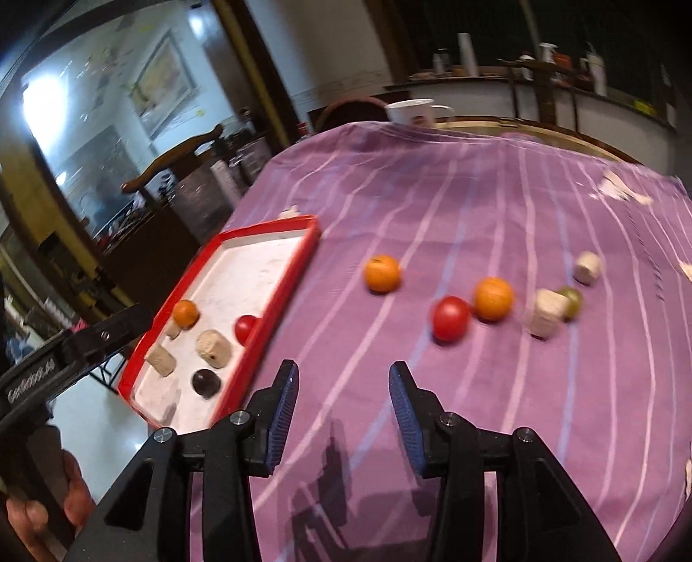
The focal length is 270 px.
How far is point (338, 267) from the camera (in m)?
0.284
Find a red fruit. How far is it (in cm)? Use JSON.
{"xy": [451, 317], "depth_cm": 17.6}
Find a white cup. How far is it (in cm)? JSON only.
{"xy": [411, 111], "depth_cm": 42.1}
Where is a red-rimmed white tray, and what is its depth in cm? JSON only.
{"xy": [277, 302], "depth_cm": 24.6}
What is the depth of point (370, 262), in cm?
23.8
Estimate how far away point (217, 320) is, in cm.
29.6
